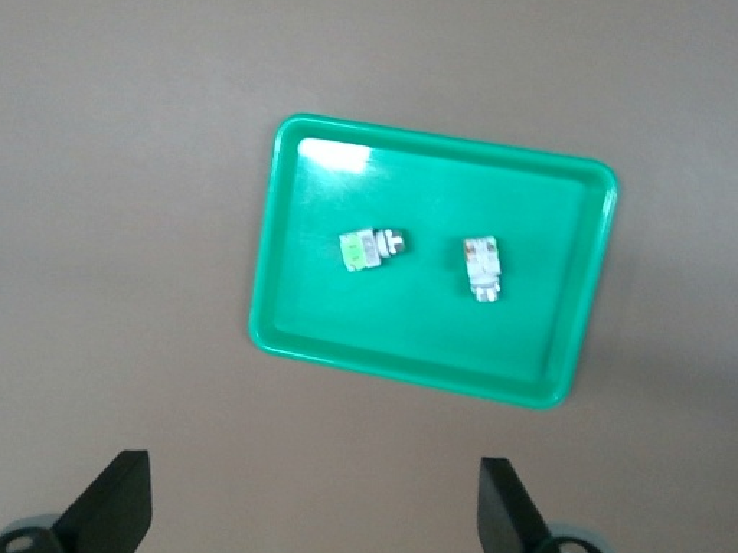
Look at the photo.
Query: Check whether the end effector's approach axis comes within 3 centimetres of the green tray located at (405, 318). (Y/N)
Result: N
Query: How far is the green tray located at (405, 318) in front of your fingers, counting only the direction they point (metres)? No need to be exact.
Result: Roughly 0.43 metres.
